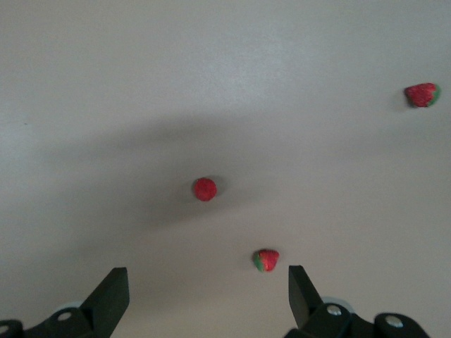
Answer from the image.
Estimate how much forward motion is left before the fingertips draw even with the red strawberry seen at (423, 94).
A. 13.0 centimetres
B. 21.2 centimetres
B. 21.2 centimetres
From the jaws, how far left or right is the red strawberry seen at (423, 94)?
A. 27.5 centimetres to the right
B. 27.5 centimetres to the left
A. 27.5 centimetres to the right
